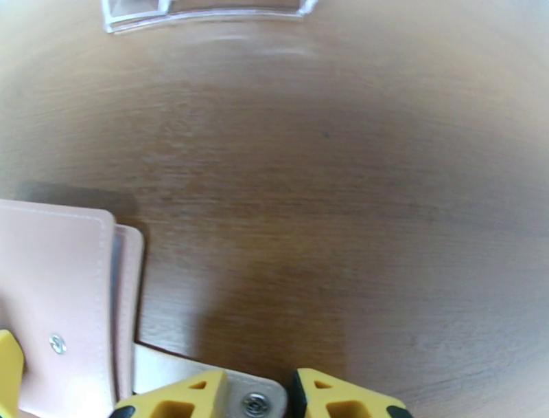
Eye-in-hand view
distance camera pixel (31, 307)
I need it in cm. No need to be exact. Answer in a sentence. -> The range from the camera to pixel (31, 307) is 9 cm.
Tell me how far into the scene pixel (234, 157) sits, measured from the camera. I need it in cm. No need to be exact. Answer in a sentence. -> The distance from the camera to pixel (234, 157) is 10 cm.
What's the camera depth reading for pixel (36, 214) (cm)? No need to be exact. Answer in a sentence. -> Relative to the camera, pixel (36, 214) sits at a depth of 9 cm.
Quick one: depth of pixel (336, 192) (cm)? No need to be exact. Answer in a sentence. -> From the viewpoint of this photo, pixel (336, 192) is 10 cm away.
